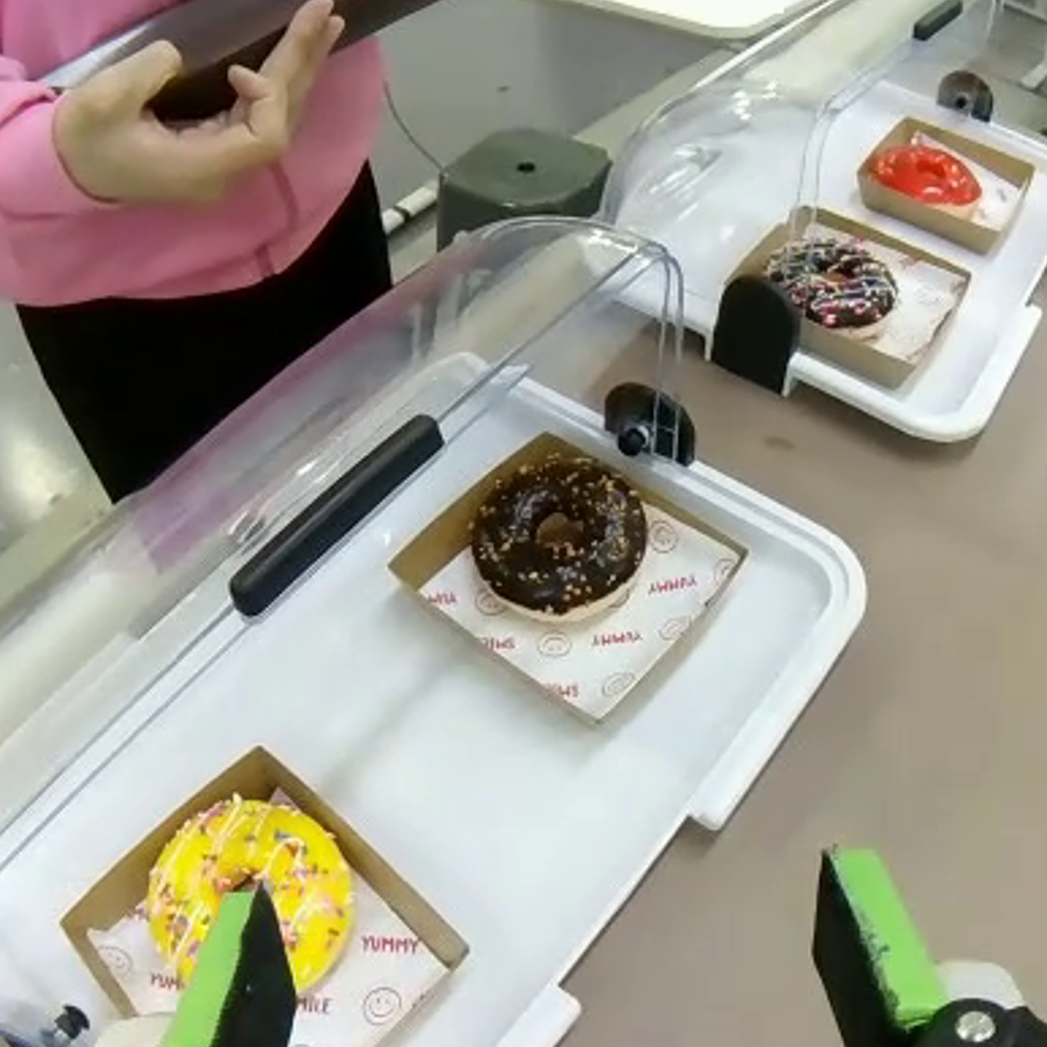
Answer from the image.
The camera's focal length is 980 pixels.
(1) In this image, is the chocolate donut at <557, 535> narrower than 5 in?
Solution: yes
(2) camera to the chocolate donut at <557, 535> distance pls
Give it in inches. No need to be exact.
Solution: 20 in
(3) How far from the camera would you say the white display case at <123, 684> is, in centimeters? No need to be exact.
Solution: 30 cm
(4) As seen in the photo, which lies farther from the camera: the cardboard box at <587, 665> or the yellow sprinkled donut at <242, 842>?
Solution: the cardboard box
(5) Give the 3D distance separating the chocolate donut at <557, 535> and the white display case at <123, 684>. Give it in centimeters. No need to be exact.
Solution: 27 cm
